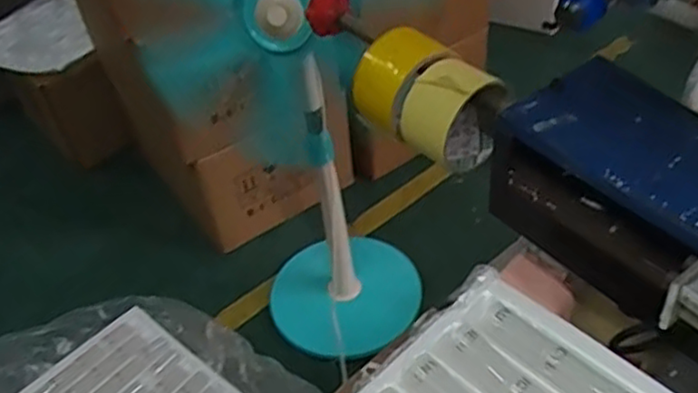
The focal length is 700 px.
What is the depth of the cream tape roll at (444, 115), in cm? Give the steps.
Opposite edges: (476, 68), (430, 159)
True size ≈ 8.5 cm
Size in the image = √((476 − 430)² + (159 − 68)²) = 102 px
Distance from the camera = focal length × true size / size in the image = 700 × 8.5 / 102 = 58.3 cm
